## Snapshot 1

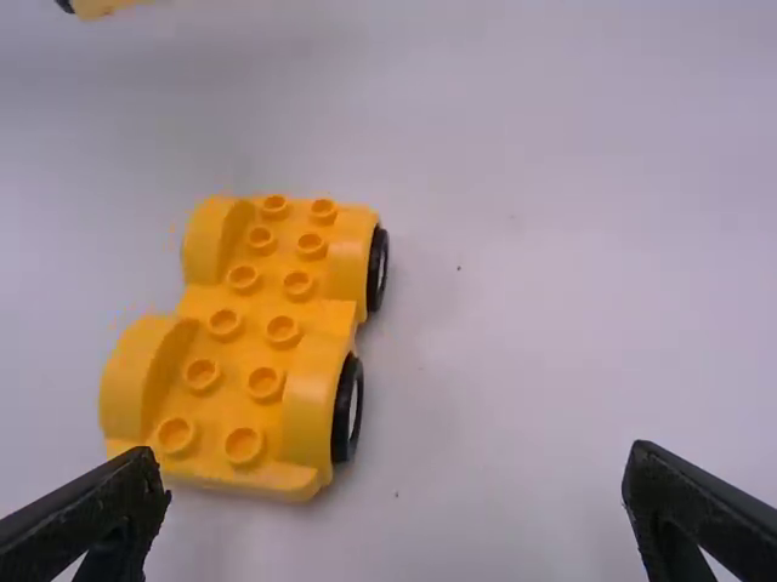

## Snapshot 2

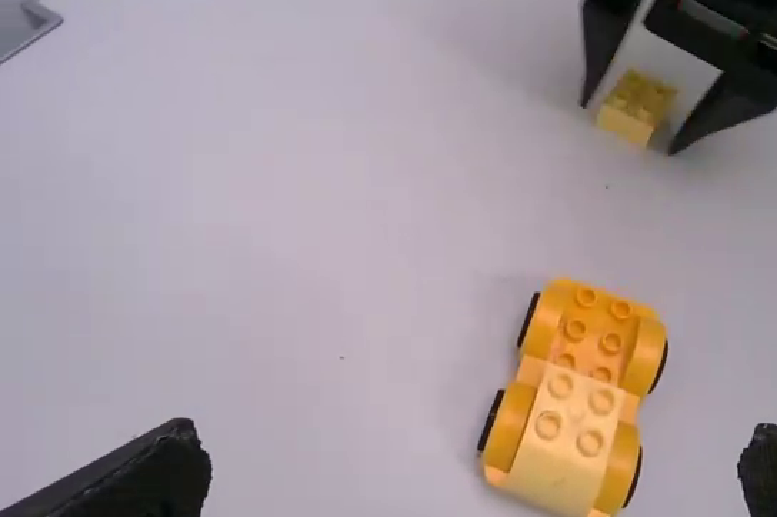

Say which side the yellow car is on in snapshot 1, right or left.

left

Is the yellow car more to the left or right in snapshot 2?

right

